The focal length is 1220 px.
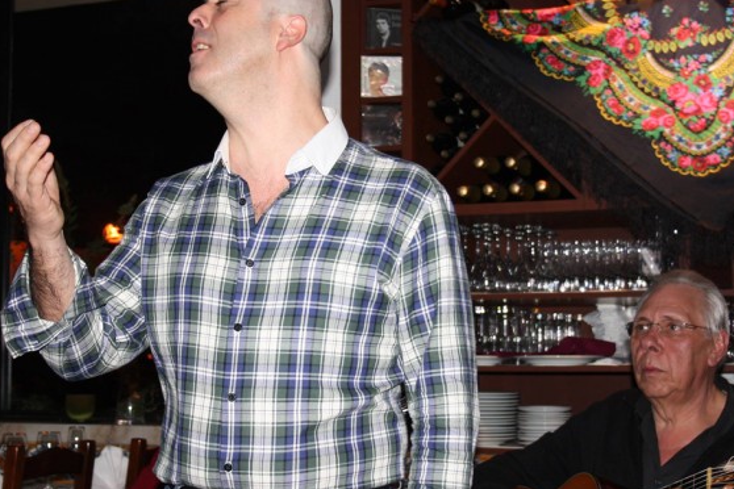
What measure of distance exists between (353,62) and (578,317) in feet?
3.77

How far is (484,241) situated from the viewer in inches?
158

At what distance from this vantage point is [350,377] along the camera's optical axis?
1584 mm

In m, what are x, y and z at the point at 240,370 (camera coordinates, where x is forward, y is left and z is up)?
(1.59, 0.16, -0.16)

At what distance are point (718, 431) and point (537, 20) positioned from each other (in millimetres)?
1709

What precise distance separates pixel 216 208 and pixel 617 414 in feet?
5.15

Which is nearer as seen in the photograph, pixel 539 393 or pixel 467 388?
pixel 467 388

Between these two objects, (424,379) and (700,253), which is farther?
(700,253)

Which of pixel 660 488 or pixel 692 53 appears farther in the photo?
pixel 692 53

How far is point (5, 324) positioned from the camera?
5.59 ft

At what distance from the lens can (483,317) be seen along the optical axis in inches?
158

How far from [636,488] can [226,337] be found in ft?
4.88

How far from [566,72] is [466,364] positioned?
249 centimetres

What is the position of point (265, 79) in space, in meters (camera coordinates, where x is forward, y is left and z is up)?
(1.75, 0.15, 0.24)

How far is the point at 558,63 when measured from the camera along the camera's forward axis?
393cm

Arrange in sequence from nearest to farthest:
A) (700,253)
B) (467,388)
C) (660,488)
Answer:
(467,388) → (660,488) → (700,253)

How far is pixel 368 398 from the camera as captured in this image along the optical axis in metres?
1.60

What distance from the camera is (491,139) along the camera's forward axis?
412cm

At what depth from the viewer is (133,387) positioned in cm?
499

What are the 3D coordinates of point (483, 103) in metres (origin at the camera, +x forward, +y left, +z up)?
(4.02, -0.38, 0.47)

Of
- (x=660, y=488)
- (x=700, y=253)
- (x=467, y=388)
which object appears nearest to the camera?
(x=467, y=388)

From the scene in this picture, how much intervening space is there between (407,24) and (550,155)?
669 mm

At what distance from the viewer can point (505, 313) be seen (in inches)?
158
